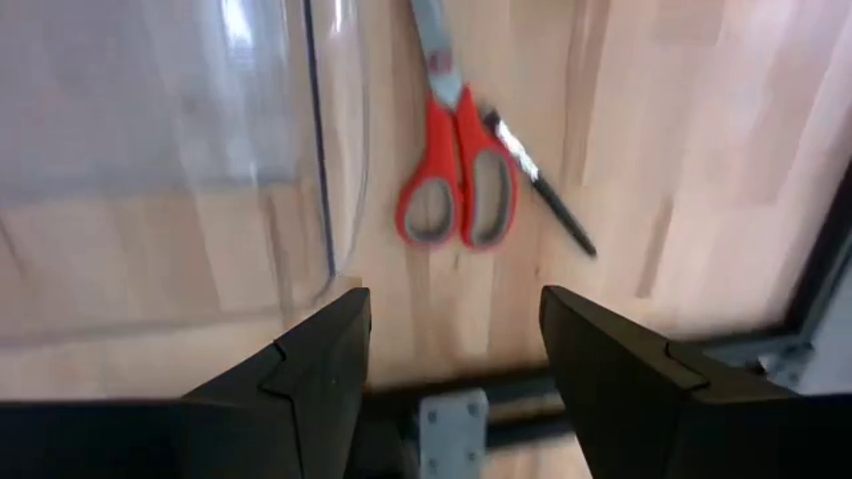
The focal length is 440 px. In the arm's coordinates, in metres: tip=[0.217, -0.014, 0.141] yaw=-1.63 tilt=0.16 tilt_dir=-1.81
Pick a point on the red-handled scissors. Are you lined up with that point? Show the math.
Red-handled scissors: pixel (453, 165)
Going straight down, the gripper lands at: (399, 169)
Error right in the picture ≈ 0.030 m
Error up in the picture ≈ 0.003 m
Picture right, in the arm's axes = (cos(yaw), sin(yaw)) = (cos(-1.63), sin(-1.63)) = (-0.059, -0.998)
Picture up, in the arm's axes = (-sin(yaw), cos(yaw)) = (0.998, -0.059)
Move = error right × picture right + error up × picture up = 0.030 × (-0.059, -0.998) + 0.003 × (0.998, -0.059) = (0.001, -0.030) m
New position = tip + move = (0.217, -0.014) + (0.001, -0.030) = (0.218, -0.044) m
Distance to move = √(0.001² + (-0.030)²) = 0.030 m
Lined up (within 0.02 m)? 0.030 ≥ 0.02, so no
